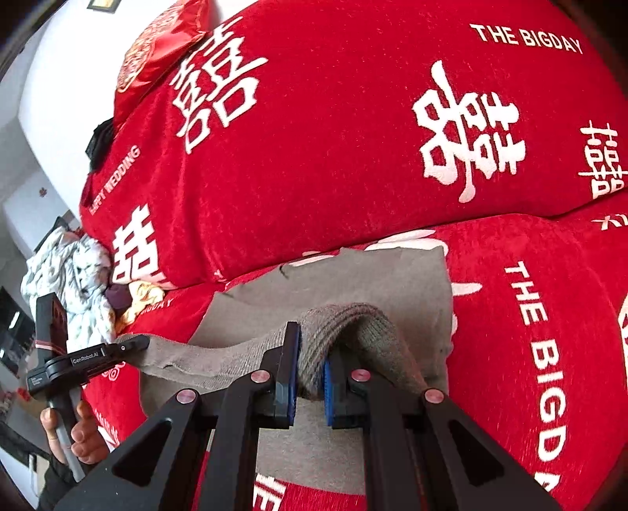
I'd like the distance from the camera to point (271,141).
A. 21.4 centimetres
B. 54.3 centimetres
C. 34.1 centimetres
C.
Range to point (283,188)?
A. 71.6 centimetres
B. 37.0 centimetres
B.
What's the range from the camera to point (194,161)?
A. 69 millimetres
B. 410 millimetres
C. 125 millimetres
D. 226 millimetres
B.
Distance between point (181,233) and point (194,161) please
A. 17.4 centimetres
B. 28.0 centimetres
A.
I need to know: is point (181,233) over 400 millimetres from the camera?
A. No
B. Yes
B.
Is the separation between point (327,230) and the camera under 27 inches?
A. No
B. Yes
B.
